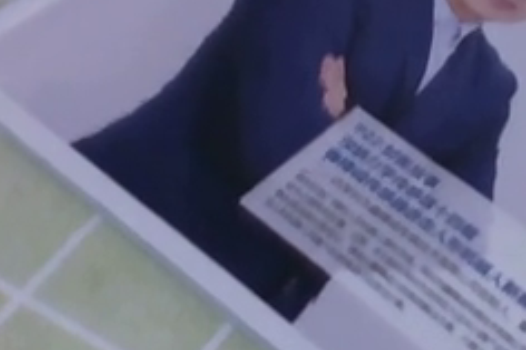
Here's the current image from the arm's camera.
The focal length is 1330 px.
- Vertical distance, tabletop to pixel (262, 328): 0.0 centimeters.
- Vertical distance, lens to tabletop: 30.3 centimeters.
